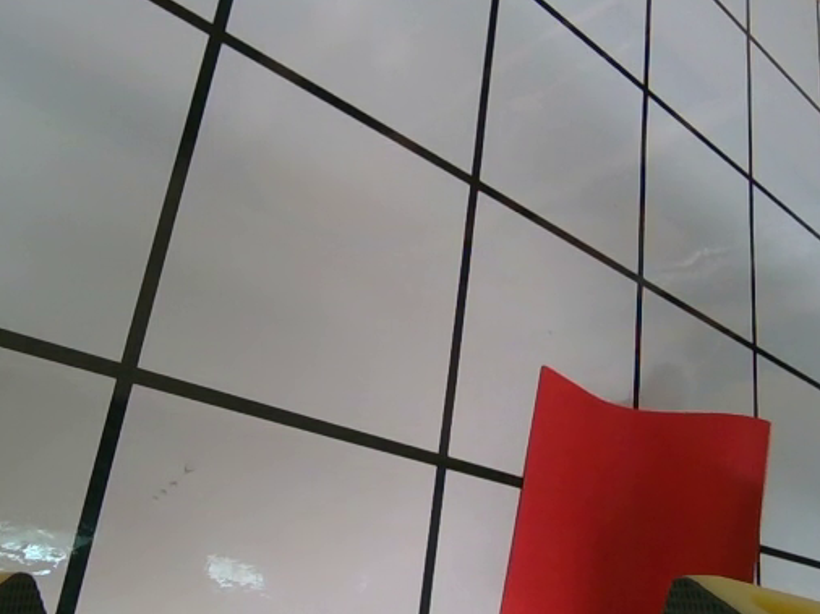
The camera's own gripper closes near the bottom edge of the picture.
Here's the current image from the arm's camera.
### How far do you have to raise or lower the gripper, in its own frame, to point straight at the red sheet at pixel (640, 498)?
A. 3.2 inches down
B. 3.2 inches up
A

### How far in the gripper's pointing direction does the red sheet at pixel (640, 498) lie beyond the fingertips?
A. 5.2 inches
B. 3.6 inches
A

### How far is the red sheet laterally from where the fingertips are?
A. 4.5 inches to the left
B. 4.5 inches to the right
B

